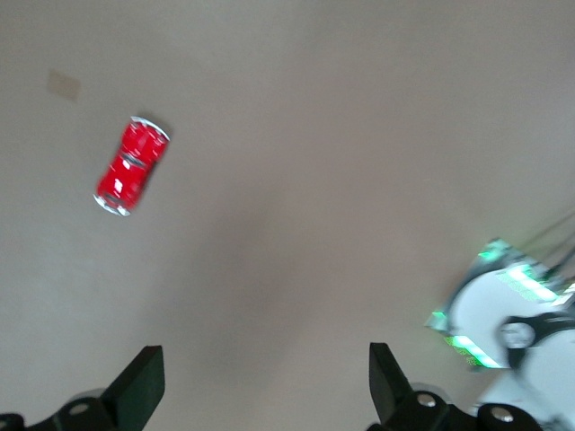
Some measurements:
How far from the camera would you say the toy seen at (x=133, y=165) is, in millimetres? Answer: Approximately 392 millimetres.
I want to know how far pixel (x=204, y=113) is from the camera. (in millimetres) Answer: Approximately 412 millimetres.
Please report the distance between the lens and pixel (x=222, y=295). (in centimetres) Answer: Approximately 50.8 centimetres.
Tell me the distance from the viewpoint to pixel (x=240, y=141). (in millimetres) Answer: Approximately 433 millimetres.
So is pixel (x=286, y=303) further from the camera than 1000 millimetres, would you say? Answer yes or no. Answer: No.
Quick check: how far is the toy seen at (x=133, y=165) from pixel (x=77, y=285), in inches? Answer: Approximately 7.4 inches.
